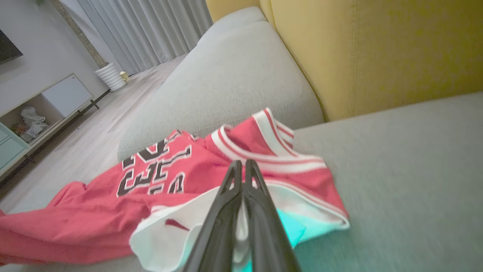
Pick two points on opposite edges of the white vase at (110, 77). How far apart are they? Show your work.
Physical span ≈ 29.0 cm
Endpoints: (104, 82), (119, 72)
Span in the image = √((119 − 104)² + (82 − 72)²) = 18 px
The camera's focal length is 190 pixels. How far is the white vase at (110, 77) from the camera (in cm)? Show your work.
Depth = focal length × physical span / span in the image = 190 × 29.0 / 18 = 306.1 cm
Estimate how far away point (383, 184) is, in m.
0.16
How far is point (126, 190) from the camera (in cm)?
24.6
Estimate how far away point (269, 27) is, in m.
1.00
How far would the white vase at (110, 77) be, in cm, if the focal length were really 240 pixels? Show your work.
Depth = focal length × physical span / span in the image = 240 × 29.0 / 18 = 386.7 cm
